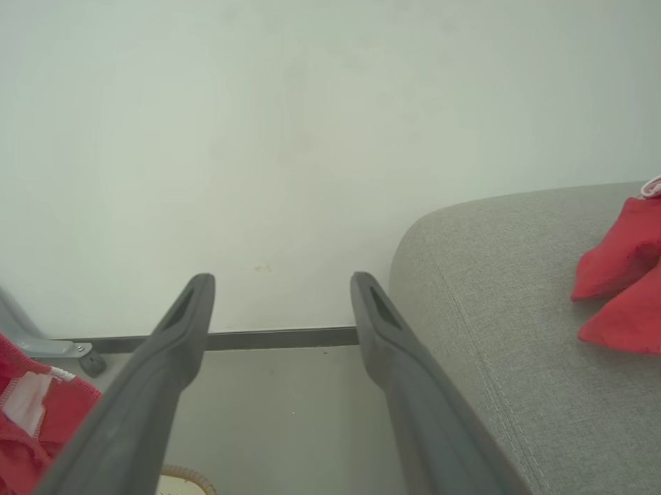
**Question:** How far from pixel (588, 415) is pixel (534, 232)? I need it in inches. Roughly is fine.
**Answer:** 8 in

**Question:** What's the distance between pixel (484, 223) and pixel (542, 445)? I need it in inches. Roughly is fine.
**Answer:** 10 in

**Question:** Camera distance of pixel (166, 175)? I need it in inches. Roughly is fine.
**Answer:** 22 in

